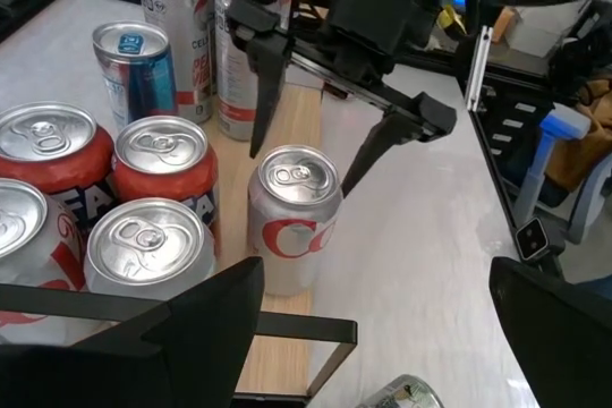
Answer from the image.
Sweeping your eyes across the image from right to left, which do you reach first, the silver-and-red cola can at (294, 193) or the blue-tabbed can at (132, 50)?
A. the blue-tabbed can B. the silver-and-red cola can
B
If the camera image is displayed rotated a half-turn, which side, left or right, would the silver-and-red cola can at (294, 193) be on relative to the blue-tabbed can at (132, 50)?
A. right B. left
B
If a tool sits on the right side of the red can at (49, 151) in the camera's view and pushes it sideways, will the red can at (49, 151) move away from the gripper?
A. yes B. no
A
